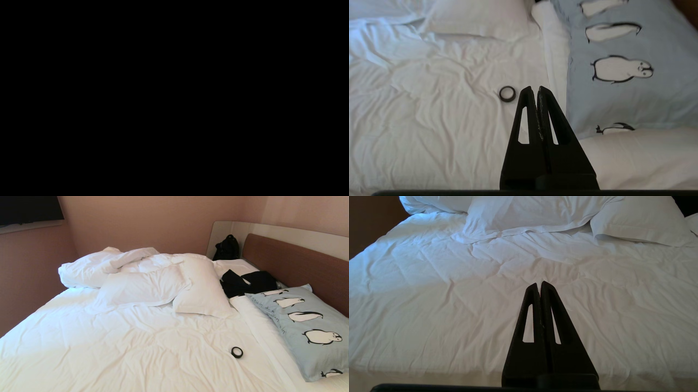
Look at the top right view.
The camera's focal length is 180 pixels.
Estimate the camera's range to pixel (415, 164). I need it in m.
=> 0.481
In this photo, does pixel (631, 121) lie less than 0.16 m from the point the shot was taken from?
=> no
